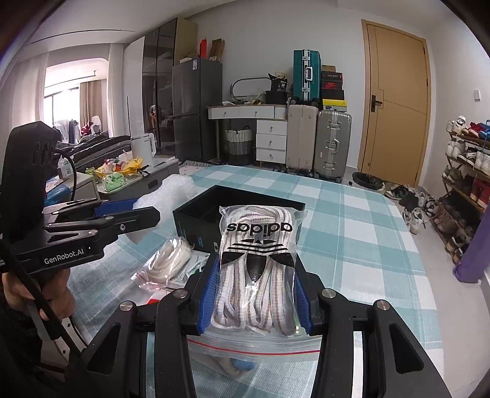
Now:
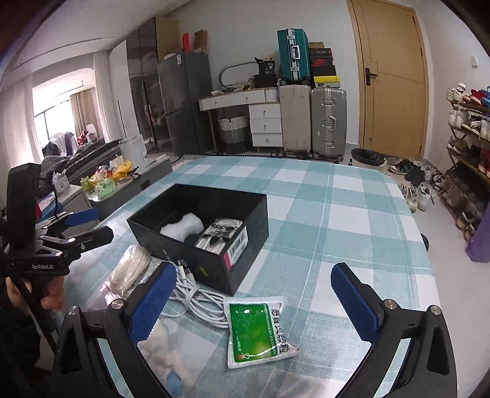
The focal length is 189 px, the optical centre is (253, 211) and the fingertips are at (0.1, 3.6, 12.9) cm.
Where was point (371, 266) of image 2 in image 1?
[380, 267]
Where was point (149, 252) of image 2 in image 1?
[191, 245]
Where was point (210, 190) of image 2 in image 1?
[253, 194]
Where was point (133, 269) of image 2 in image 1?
[178, 259]
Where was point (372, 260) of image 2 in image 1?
[381, 263]
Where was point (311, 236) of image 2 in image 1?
[332, 242]
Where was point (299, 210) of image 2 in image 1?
[320, 221]
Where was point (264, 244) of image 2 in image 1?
[296, 245]
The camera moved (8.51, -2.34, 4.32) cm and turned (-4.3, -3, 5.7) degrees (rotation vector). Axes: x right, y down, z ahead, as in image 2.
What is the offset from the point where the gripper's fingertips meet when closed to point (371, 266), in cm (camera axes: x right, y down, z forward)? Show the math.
Match in image 1: (380, 267)
Lens distortion: too large to triangulate
Estimated depth ≈ 23.2 cm
Right of the camera ≈ 17.5 cm
Down from the camera ≈ 8.1 cm
From the fingertips = (right, down, depth) − fingertips = (17.5, 8.1, 23.2) − (0.1, 3.6, 12.9) = (17.4, 4.5, 10.3) cm
Is that point where the fingertips would close? no
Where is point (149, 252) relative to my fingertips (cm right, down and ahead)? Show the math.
Match in image 1: (191, 245)
Lens distortion: too large to triangulate
Estimated depth ≈ 26.9 cm
Right of the camera ≈ -17.1 cm
Down from the camera ≈ 6.7 cm
From the fingertips = (right, down, depth) − fingertips = (-17.1, 6.7, 26.9) − (0.1, 3.6, 12.9) = (-17.2, 3.1, 14.0) cm
Is that point where the fingertips would close? no
